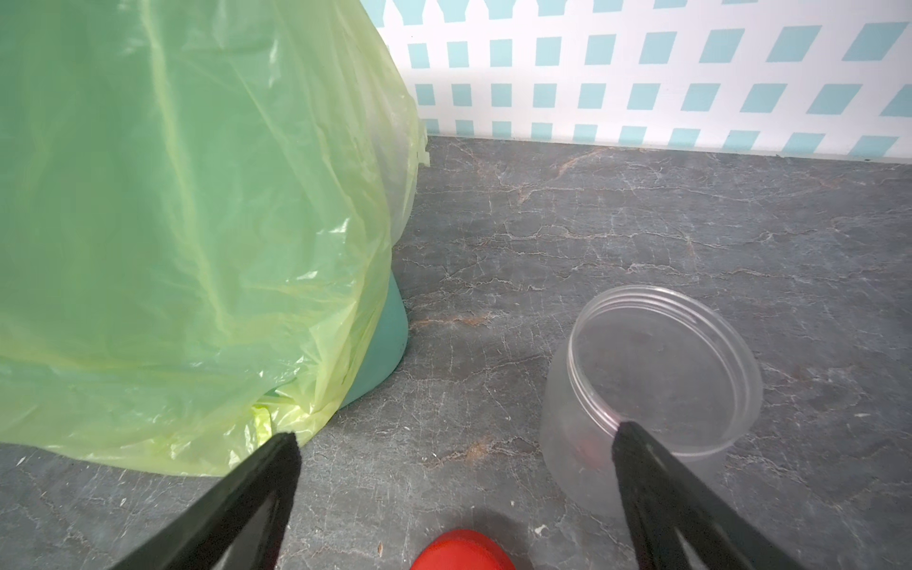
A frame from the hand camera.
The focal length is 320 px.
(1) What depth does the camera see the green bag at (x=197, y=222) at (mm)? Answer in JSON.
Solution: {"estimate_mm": 106}
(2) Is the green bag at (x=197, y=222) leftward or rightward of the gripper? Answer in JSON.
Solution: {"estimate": "left"}
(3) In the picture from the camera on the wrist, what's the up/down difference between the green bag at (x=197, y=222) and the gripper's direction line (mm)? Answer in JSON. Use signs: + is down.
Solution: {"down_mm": -55}
